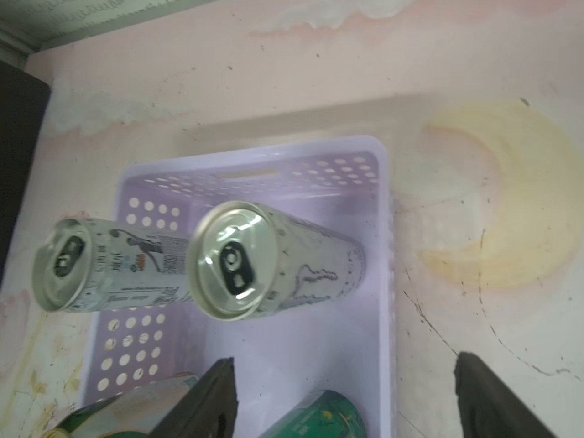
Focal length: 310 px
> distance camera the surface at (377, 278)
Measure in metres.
Approximately 0.262 metres
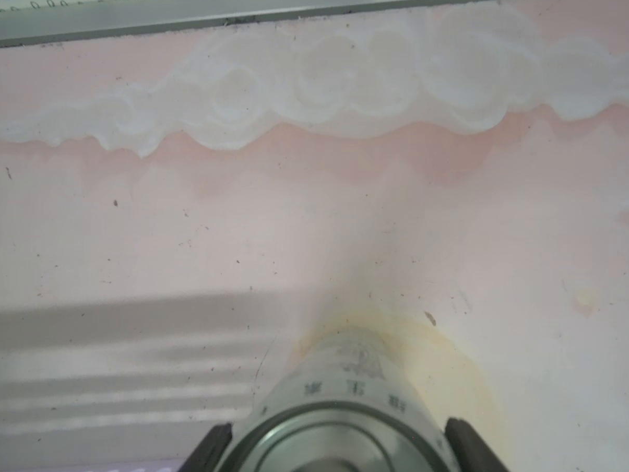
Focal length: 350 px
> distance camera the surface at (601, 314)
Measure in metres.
Approximately 0.195 metres
